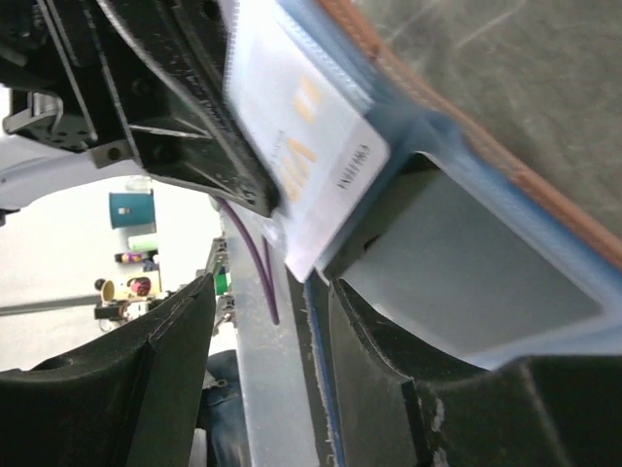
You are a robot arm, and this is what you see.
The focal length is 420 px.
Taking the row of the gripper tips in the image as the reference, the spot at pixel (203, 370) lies below it.
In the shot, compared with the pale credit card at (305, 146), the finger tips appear lower.
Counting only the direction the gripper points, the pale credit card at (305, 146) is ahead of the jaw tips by 0.6 inches.
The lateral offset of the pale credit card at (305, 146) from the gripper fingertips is 0.4 inches to the right.
